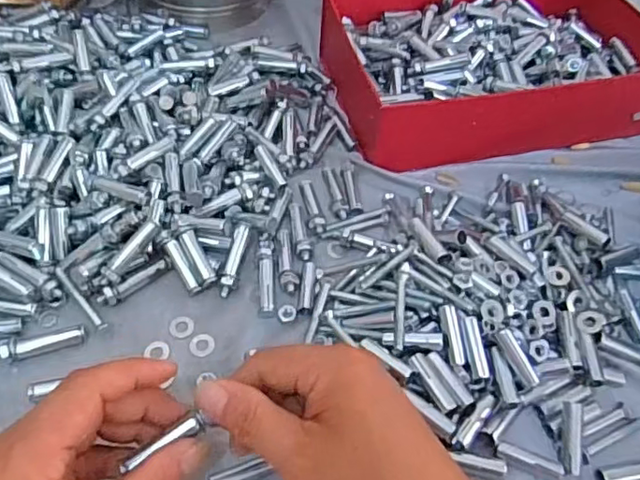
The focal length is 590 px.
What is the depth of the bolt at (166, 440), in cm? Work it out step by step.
Opposite edges: (121, 475), (202, 415)
Real size ≈ 5.0 cm
Size in the image = sqrt((202 - 121)^2 + (475 - 415)^2) = 101 px
Depth = focal length * real size / size in the image = 590 * 5.0 / 101 = 29.2 cm
